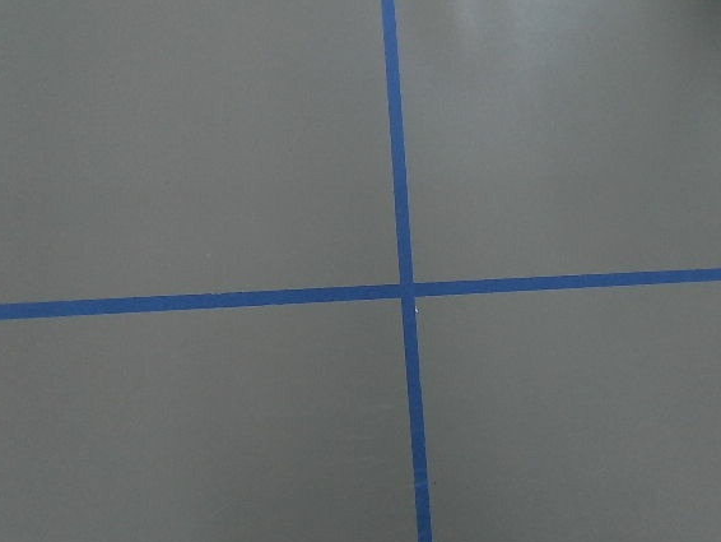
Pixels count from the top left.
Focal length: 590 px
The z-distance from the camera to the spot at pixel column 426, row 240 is 17 inches.
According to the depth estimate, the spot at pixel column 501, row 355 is 17 inches from the camera.
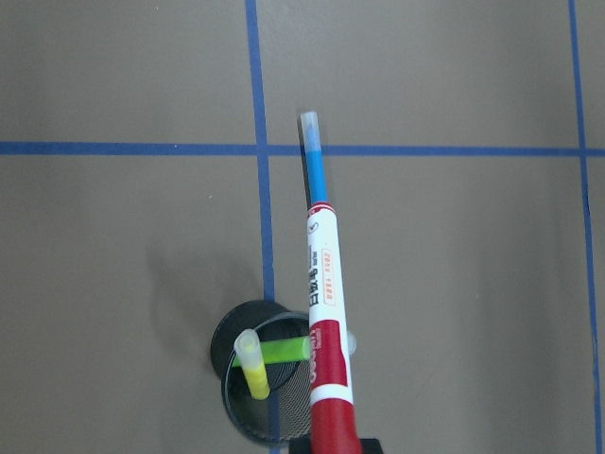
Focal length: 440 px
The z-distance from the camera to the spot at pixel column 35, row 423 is 13 inches.
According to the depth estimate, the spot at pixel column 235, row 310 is 15 inches from the camera.
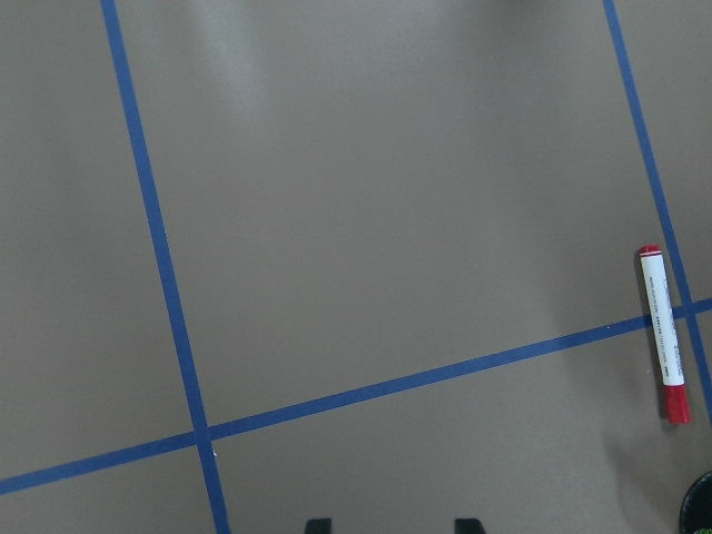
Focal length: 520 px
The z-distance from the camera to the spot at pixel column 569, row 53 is 17 inches.
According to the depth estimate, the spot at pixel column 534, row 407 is 16 inches from the camera.
